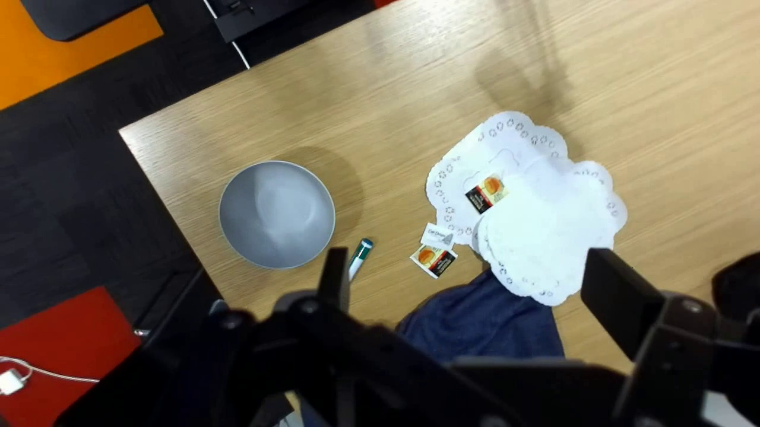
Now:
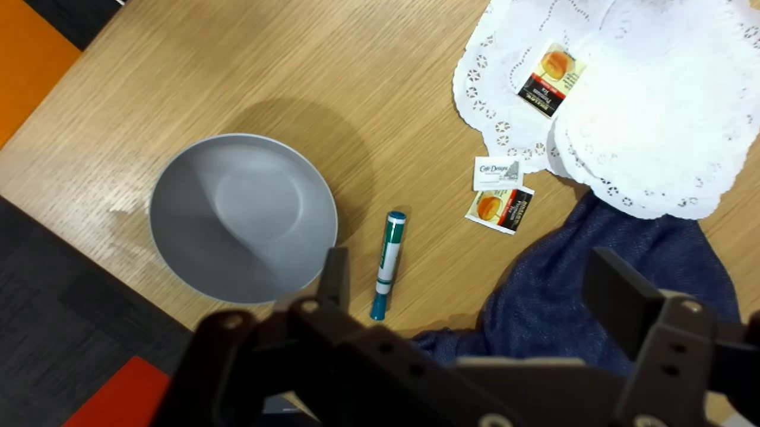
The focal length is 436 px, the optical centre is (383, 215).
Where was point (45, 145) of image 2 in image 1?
[169, 126]
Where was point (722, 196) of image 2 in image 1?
[568, 296]
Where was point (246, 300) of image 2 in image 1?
[259, 263]
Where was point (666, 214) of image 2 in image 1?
[529, 296]
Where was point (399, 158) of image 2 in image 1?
[381, 207]
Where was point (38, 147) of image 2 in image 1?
[164, 125]
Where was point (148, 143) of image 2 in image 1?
[232, 146]
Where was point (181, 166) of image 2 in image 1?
[250, 170]
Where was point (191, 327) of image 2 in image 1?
[209, 269]
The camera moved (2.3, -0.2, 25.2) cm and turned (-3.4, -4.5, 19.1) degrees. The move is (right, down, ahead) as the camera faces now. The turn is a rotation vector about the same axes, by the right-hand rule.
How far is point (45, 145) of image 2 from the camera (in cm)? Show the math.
Match in image 1: (169, 126)
Lens distortion: small
Corrected for the turn = (169, 126) rotated by (3.4, 4.5, -19.1) degrees = (187, 171)
Disparity in x = 187 - 45 = 142 px
Pixels from centre = 187 - 383 = -196 px
Depth = (focal length * move right - pixels from centre * move ahead) / disparity = (436 * 2.3 - (-196) * 25.2) / 142 = (1002.8 - (-4939.2)) / 142 = 5942 / 142 = 41.8 cm
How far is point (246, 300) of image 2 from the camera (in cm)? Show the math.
Match in image 1: (259, 263)
Lens distortion: small
Corrected for the turn = (259, 263) rotated by (3.4, 4.5, -19.1) degrees = (313, 268)
Disparity in x = 313 - 246 = 67 px
Pixels from centre = 313 - 383 = -70 px
Depth = (focal length * move right - pixels from centre * move ahead) / disparity = (436 * 2.3 - (-70) * 25.2) / 67 = (1002.8 - (-1764)) / 67 = 2766.8 / 67 = 41.3 cm
